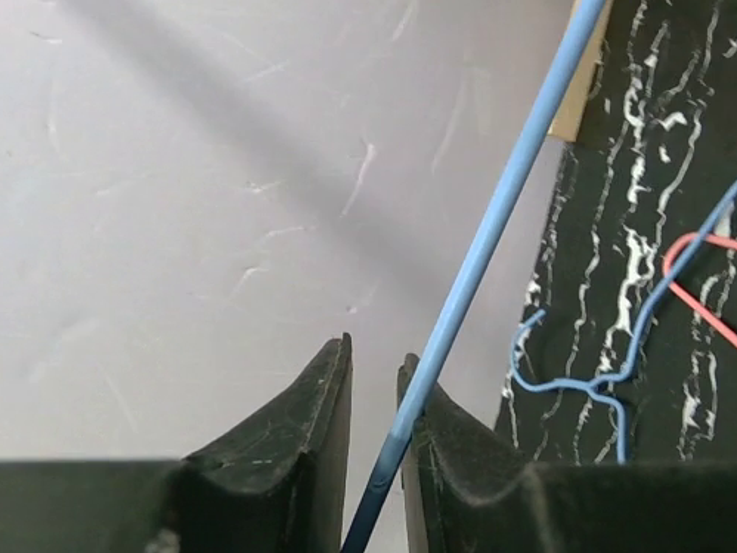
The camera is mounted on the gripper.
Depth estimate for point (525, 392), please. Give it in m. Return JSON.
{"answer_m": 0.428}
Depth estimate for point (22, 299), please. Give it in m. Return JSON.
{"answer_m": 0.356}
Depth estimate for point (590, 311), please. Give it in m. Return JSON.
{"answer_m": 0.381}
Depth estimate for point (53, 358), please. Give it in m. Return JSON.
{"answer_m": 0.369}
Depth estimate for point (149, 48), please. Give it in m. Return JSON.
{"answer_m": 0.351}
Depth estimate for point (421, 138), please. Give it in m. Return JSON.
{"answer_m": 0.423}
